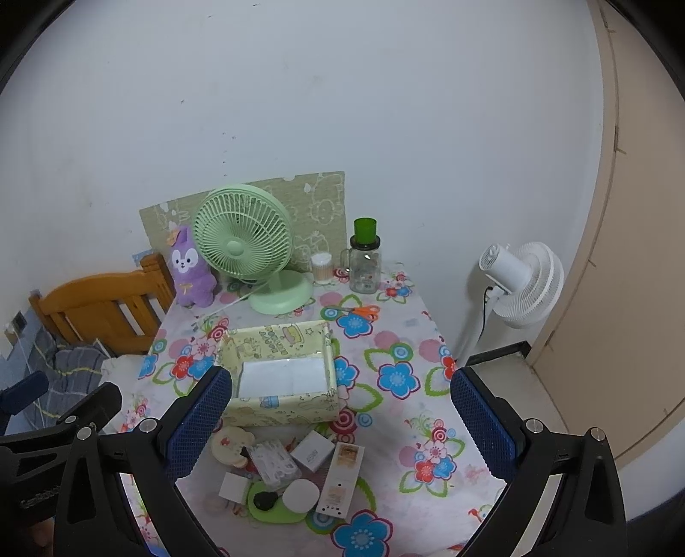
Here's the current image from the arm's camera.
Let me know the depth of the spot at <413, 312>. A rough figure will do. Somewhere near 61 cm.
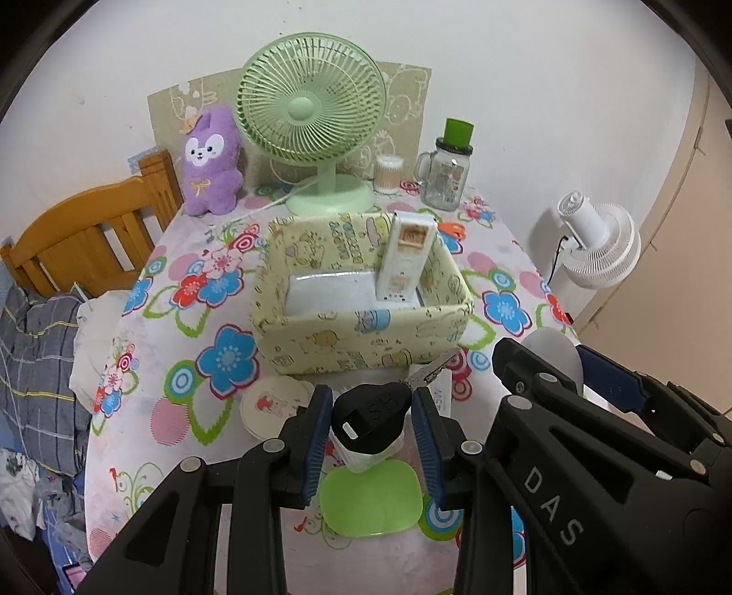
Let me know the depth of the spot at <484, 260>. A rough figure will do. Somewhere near 44 cm.
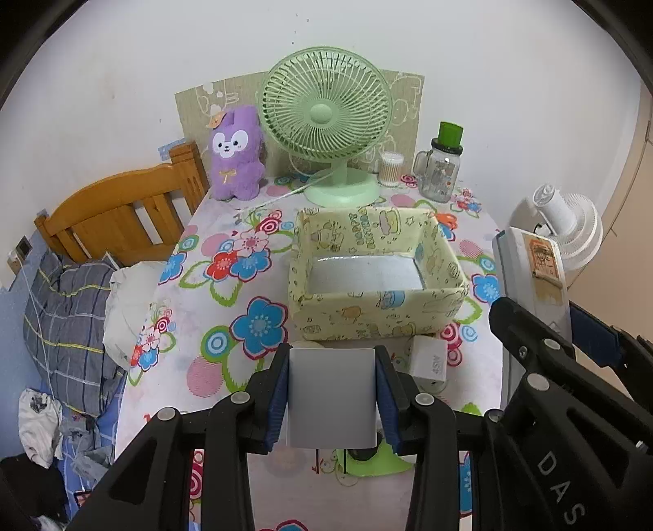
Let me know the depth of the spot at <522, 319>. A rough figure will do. Somewhere near 8 cm.
